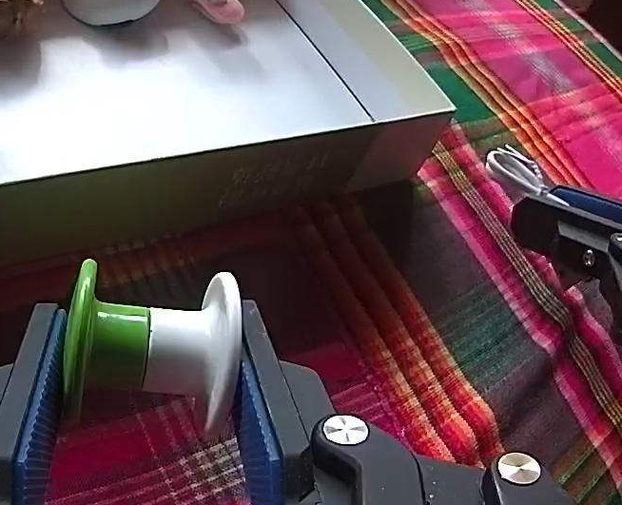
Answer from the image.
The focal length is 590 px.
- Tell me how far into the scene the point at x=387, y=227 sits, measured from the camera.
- roughly 0.206 metres
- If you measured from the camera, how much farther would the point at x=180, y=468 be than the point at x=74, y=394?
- roughly 0.036 metres
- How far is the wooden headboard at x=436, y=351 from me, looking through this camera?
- can't see any wooden headboard
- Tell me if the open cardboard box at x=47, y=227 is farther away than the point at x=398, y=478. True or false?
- true
